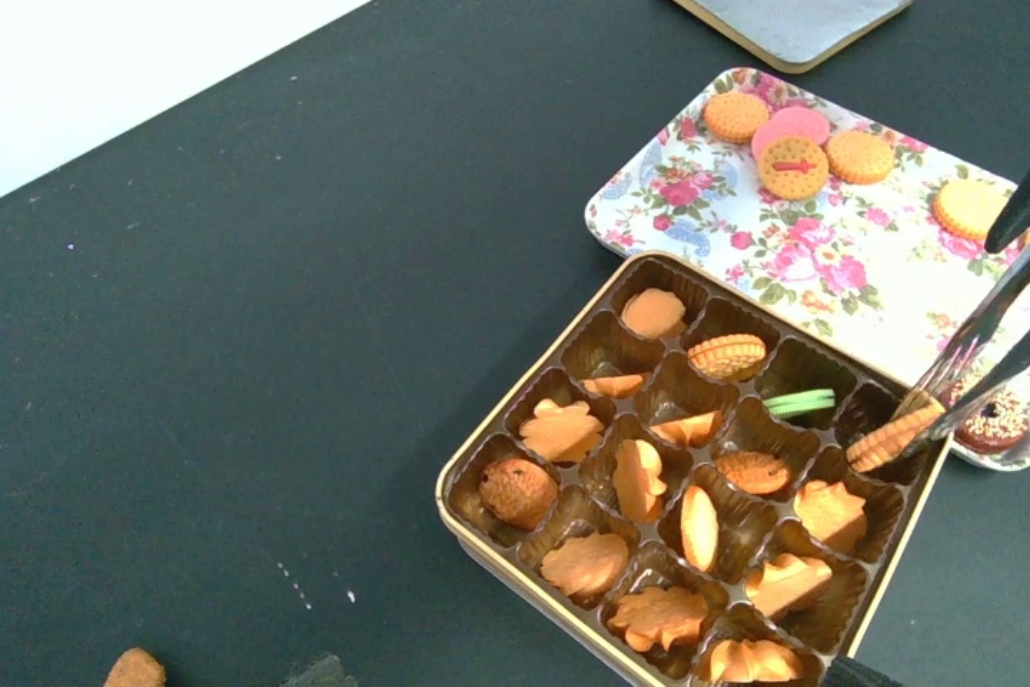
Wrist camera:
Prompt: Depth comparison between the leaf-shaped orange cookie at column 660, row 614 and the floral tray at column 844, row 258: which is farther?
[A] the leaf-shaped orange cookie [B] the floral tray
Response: B

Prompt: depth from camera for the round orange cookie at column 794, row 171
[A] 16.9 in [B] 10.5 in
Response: A

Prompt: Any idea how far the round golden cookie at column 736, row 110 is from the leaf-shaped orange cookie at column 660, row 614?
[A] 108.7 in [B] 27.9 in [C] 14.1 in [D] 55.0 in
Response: C

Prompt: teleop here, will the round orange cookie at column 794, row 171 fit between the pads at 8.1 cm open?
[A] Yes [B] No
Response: A

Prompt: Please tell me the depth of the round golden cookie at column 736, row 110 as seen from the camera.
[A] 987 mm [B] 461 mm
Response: B

